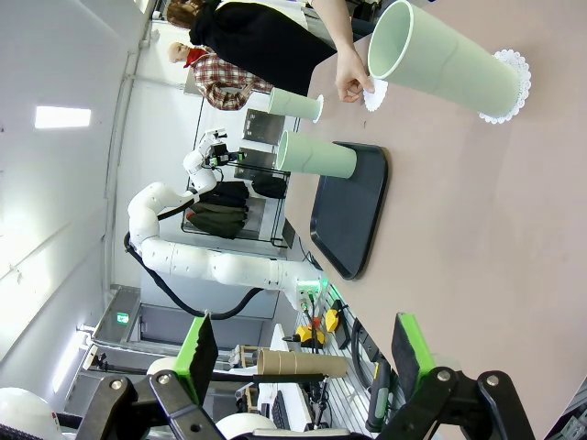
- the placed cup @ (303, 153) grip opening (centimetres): 7.1
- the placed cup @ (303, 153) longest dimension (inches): 6.6
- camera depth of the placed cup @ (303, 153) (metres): 0.650
